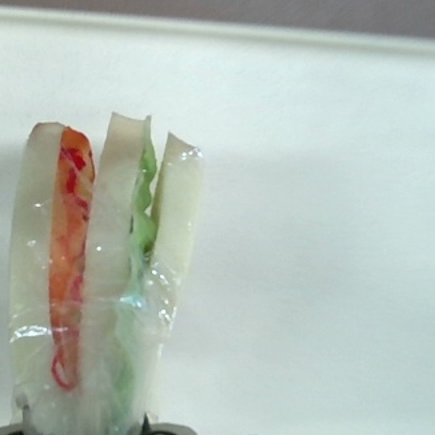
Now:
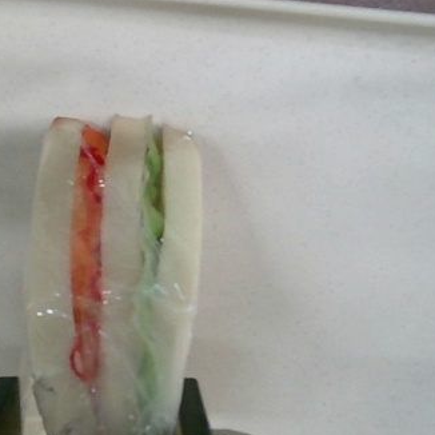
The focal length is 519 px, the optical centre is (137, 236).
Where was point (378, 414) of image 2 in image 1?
[270, 313]
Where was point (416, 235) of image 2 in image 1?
[287, 183]
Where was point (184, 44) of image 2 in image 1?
[124, 55]
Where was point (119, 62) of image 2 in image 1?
[81, 68]
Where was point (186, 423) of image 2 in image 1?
on the gripper
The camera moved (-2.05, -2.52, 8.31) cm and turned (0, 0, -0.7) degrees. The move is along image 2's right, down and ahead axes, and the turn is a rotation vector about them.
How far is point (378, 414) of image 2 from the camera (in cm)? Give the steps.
Match in image 1: (270, 313)
Lens distortion: small
Corrected for the turn = (270, 313) rotated by (0, 0, 0.7) degrees = (269, 315)
Parallax in x = 269 − 378 = -109 px
Pixels from centre = 269 − 137 = 132 px
Depth = (focal length × move right − pixels from centre × move ahead) ÷ parallax = (519 × (-2.05) − 132 × 8.31) ÷ (-109) = (-1063.95 − 1096.92) ÷ (-109) = -2160.87 ÷ (-109) = 19.8 cm
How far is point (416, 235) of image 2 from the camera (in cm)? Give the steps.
Match in image 1: (287, 183)
Lens distortion: small
Corrected for the turn = (287, 183) rotated by (0, 0, 0.7) degrees = (288, 185)
Parallax in x = 288 − 416 = -128 px
Pixels from centre = 288 − 137 = 151 px
Depth = (focal length × move right − pixels from centre × move ahead) ÷ parallax = (519 × (-2.05) − 151 × 8.31) ÷ (-128) = (-1063.95 − 1254.81) ÷ (-128) = -2318.76 ÷ (-128) = 18.1 cm
